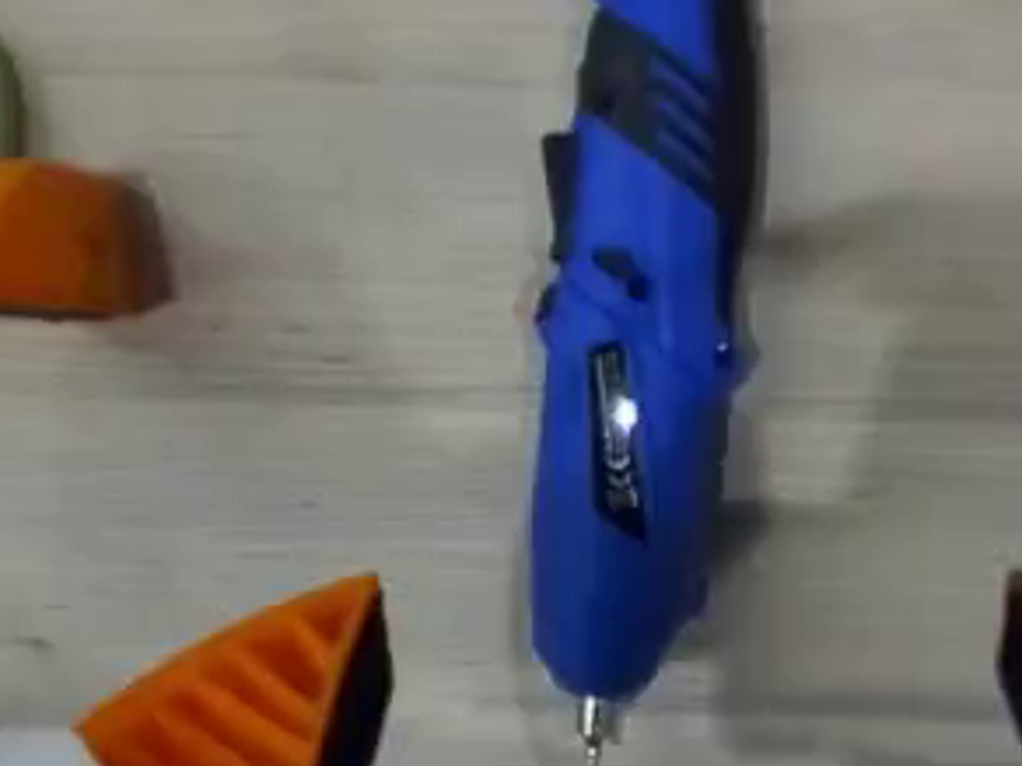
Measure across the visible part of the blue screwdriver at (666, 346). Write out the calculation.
Physical span ~ 5.3 cm
Edges: (539, 341), (742, 349)
Apparent span = sqrt((742 - 539)**2 + (349 - 341)**2) = 203 px
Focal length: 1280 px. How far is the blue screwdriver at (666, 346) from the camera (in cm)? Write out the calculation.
Distance from the camera = focal length * physical span / apparent span = 1280 * 5.3 / 203 = 33.4 cm
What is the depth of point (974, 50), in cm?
35.2
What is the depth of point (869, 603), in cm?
37.6
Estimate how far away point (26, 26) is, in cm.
36.3
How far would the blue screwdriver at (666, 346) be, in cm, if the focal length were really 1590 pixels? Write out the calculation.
Distance from the camera = focal length * physical span / apparent span = 1590 * 5.3 / 203 = 41.5 cm
